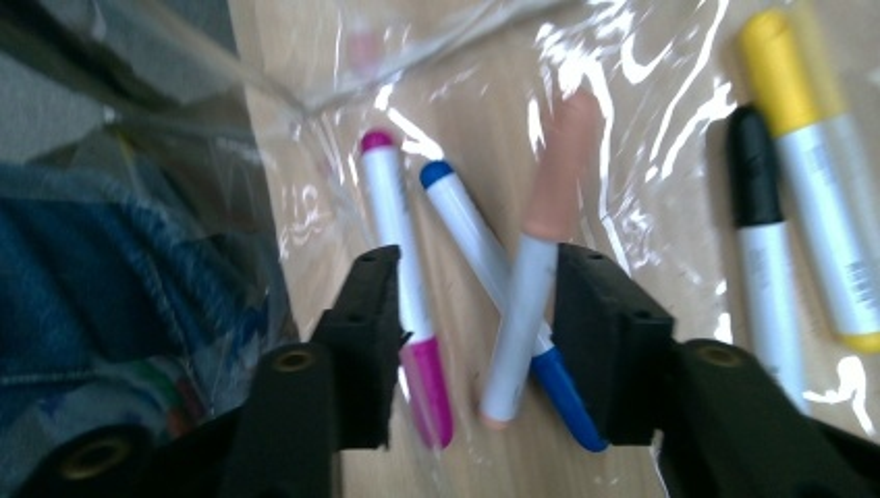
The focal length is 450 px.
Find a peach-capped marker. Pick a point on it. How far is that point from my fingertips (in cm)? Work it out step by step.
Where the fingertips would meet: pixel (474, 275), depth ~ 11.2 cm
Peach-capped marker: pixel (573, 127), depth ~ 19.0 cm
Ahead = object depth - fingertip depth = 19.0 - 11.2 = 7.8 cm
Right of the fingertips ~ 4.8 cm
Down from the fingertips ~ -5.8 cm
Straight-line distance = sqrt(ahead**2 + right**2 + down**2) = sqrt(7.8**2 + 4.8**2 + (-5.8)**2) = 10.8 cm
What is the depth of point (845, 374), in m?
0.180
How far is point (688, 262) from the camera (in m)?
0.186
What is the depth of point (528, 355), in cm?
18.2
